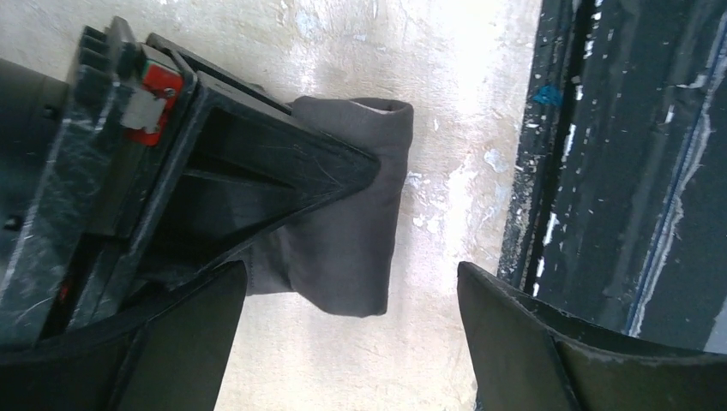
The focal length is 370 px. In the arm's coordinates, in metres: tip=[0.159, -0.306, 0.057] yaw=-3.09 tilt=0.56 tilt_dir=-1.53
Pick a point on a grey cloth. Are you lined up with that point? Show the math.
Grey cloth: at (321, 259)
Where the gripper would land: (351, 252)
Error right in the image ≈ -0.013 m
Error up in the image ≈ -0.003 m
Image right, in the arm's axes = (cos(yaw), sin(yaw)) = (cos(-3.09), sin(-3.09)) = (-0.999, -0.052)
Image up, in the arm's axes = (-sin(yaw), cos(yaw)) = (0.052, -0.999)
Move = error right × image right + error up × image up = -0.013 × (-0.999, -0.052) + (-0.003) × (0.052, -0.999) = (0.013, 0.004) m
Target = tip + move = (0.159, -0.306) + (0.013, 0.004) = (0.172, -0.302) m
Distance to move = √(0.013² + 0.004²) = 0.014 m
Lined up (within 0.02 m)? 0.014 < 0.02, so yes
